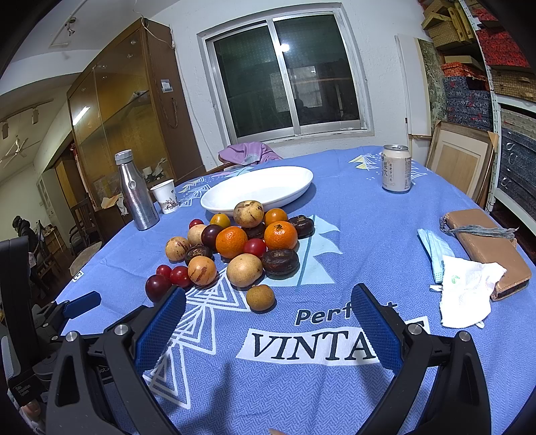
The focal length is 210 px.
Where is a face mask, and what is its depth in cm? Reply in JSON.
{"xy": [434, 249], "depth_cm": 18.3}
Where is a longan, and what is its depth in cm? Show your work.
Location: (260, 297)
Edge pixels: (247, 304), (273, 291)
Size in pixels = sqrt((273 - 247)**2 + (304 - 291)**2) = 29 px
Physical size ~ 2.8 cm
Distance from the camera = focal length * physical size / size in pixels = 210 * 2.8 / 29 = 20.3 cm
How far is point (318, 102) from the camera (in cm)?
134.5
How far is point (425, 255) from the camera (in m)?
0.197
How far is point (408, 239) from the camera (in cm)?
23.1
